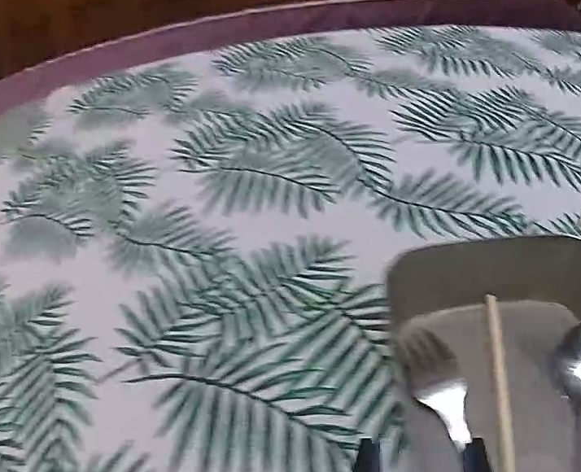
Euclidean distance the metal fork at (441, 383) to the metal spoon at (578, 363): 3 in
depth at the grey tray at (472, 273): 10 in
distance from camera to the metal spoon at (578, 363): 9 in
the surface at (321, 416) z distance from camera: 10 in
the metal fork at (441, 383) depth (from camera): 9 in
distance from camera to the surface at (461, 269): 10 in
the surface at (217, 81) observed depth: 23 in
